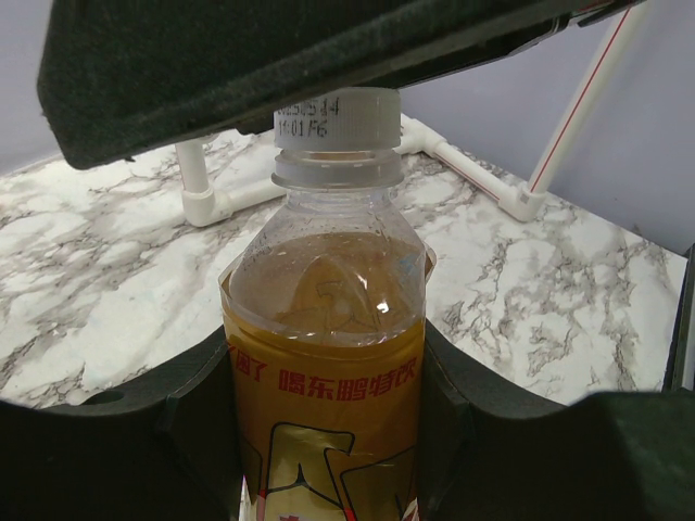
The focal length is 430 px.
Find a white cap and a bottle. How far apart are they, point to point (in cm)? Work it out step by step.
White cap: pixel (355, 118), depth: about 8.8 cm
Bottle: pixel (324, 292), depth: about 9.3 cm
Gap across the image: about 3.7 cm
Depth gap = 9.3 - 8.8 = 0.5 cm
Distance = sqrt(gap across the image^2 + depth gap^2) = sqrt(3.7^2 + 0.5^2) = 3.7 cm
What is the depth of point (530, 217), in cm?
56.9
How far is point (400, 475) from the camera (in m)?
0.108
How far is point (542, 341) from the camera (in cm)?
44.3
